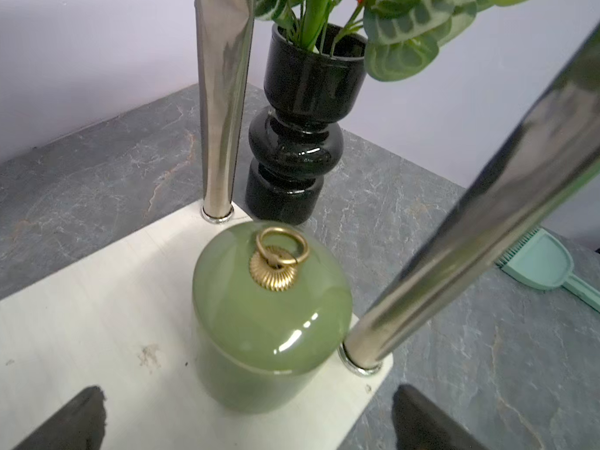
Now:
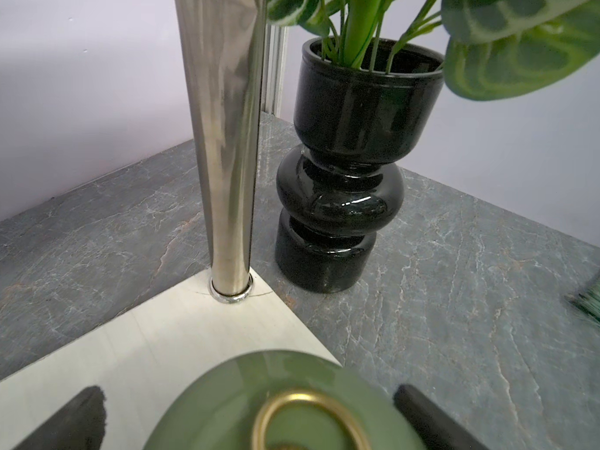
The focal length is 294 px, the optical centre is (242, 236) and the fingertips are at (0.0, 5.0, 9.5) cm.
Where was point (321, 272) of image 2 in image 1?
[282, 210]
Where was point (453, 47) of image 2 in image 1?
[370, 44]
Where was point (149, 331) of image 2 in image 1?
[160, 241]
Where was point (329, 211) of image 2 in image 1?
[289, 158]
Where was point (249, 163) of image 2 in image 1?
[237, 116]
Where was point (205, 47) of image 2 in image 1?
[212, 33]
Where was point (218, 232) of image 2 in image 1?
[212, 166]
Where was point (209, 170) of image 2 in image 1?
[209, 119]
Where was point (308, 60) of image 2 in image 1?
[276, 40]
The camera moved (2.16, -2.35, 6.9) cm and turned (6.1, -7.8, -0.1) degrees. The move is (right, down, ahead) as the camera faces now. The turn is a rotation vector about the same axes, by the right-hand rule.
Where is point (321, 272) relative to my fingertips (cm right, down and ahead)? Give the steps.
Match in image 1: (282, 210)
Lens distortion: small, but non-square pixels can throw off triangulation
Depth by eye ≈ 26.4 cm
Right of the camera = (x - centre x) * depth / focal length = (321 - 242) * 26.4 / 294 = 7.1 cm
Down from the camera = (y - centre y) * depth / focal length = (272 - 236) * 26.4 / 294 = 3.2 cm
Offset = (right, down, depth) - fingertips = (7.1, 3.2, 26.4) - (0.0, 5.0, 9.5) = (7.1, -1.8, 16.9) cm
Between the fingers? no
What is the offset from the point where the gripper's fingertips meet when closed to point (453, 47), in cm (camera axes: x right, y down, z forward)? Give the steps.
Match in image 1: (370, 44)
Lens distortion: small
Without the rotation = (370, 44) rotated by (-6.1, 7.8, 0.1) degrees = (411, 75)
Disparity in x = 411 - 453 = -42 px
Pixels from centre = 411 - 242 = 169 px
Depth = (focal length * move right - pixels from centre * move ahead) / disparity = (294 * 2.16 - 169 * 6.9) / (-42) = (635.04 - 1166.1) / (-42) = -531.06 / (-42) = 12.6 cm
Right of the camera ≈ 9.0 cm
Down from the camera ≈ -7.5 cm
Offset = (right, down, depth) - fingertips = (9.0, -7.5, 12.6) - (0.0, 5.0, 9.5) = (9.0, -12.5, 3.1) cm
Between the fingers? no
